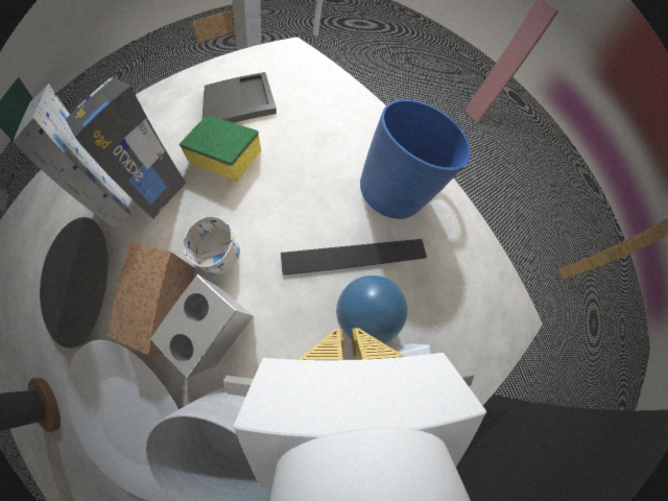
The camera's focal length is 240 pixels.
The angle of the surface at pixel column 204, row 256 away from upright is 90 deg.
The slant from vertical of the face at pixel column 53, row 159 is 0 deg.
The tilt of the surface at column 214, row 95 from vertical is 90 deg.
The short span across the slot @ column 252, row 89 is 41 mm.
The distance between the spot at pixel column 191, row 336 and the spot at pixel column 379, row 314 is 150 mm.
